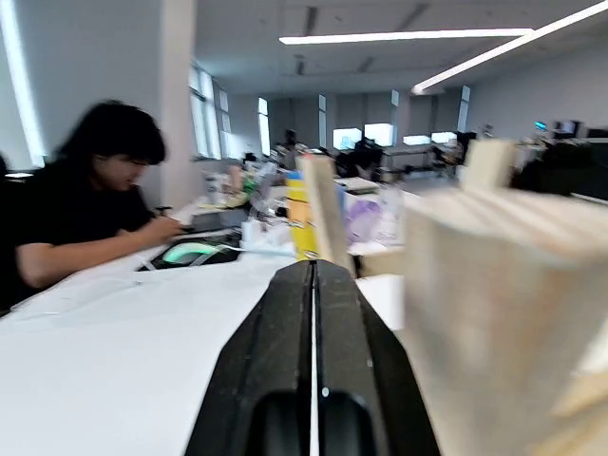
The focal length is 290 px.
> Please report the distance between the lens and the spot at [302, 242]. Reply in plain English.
I'd estimate 578 mm.
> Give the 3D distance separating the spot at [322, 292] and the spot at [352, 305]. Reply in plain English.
Looks like 9 mm.
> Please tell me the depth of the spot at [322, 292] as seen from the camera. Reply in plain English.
About 72 mm from the camera.
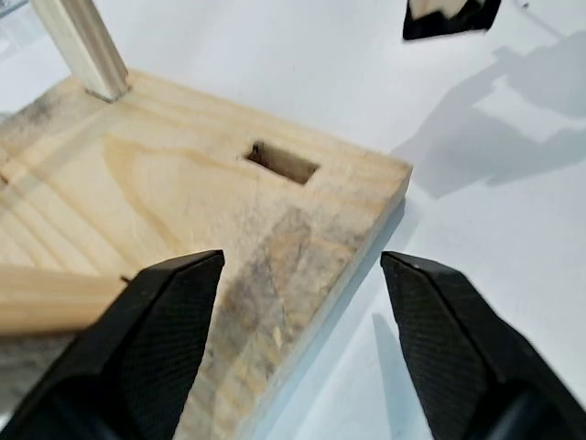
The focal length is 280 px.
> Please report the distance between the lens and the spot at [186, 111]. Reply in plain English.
I'd estimate 177 mm.
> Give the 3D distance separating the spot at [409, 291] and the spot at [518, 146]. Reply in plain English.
Looks like 148 mm.
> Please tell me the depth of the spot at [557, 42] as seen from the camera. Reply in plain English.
About 203 mm from the camera.
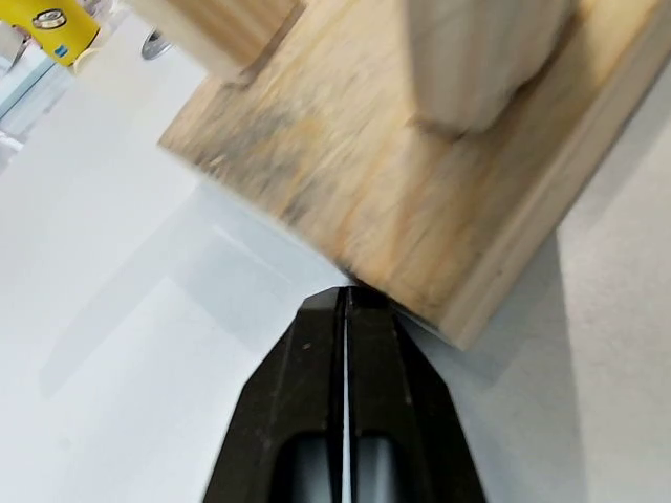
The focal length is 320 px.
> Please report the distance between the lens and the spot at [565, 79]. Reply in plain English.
I'd estimate 71 mm.
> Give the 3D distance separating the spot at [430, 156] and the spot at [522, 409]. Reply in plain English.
Looks like 66 mm.
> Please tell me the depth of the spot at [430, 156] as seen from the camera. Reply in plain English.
About 78 mm from the camera.
